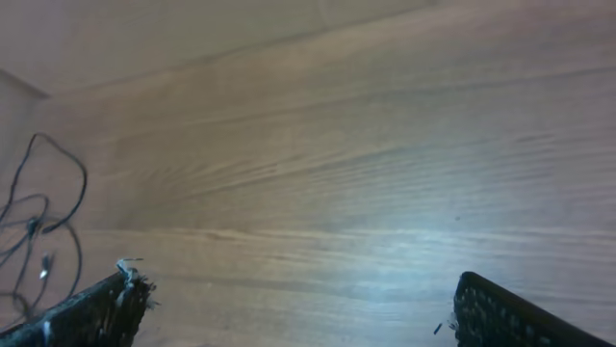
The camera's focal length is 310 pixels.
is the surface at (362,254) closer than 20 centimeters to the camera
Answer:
no
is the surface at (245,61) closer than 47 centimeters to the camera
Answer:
no
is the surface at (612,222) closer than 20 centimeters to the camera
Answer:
no
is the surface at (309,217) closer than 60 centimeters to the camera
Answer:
yes
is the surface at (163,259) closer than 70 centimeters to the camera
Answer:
yes
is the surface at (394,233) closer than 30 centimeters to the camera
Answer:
no
